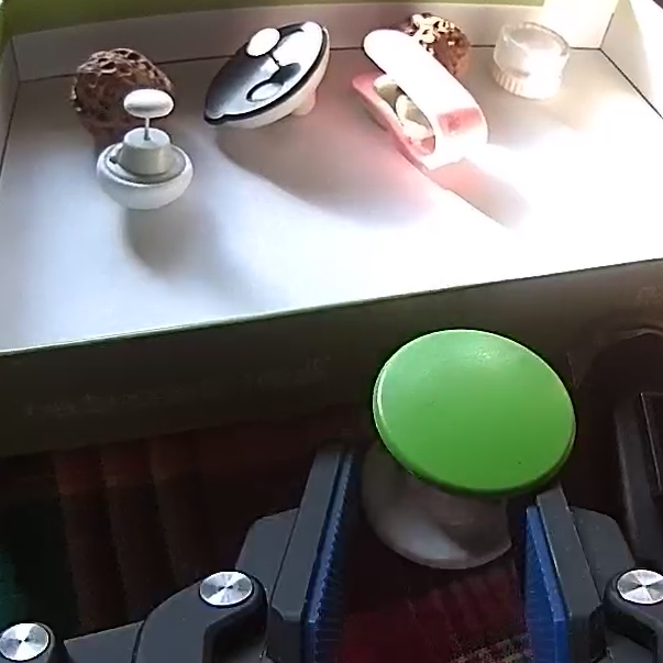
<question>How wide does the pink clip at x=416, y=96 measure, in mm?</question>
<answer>26 millimetres</answer>
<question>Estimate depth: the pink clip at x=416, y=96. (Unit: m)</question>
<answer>0.190 metres</answer>
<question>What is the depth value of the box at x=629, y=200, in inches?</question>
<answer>8.4 inches</answer>
